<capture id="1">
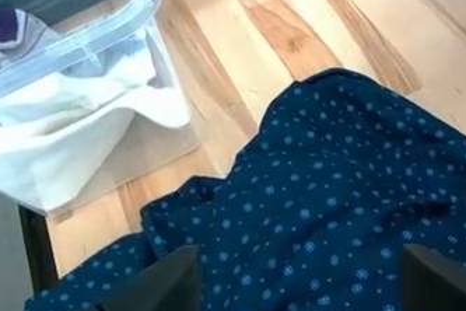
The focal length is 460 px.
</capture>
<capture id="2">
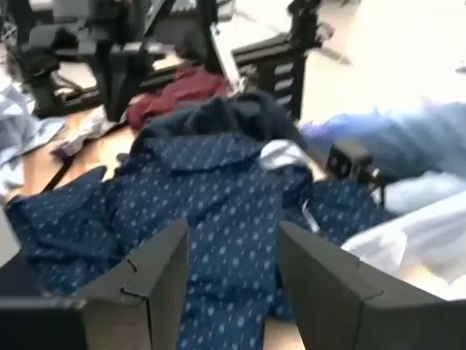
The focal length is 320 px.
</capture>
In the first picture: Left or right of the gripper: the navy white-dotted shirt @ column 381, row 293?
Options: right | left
right
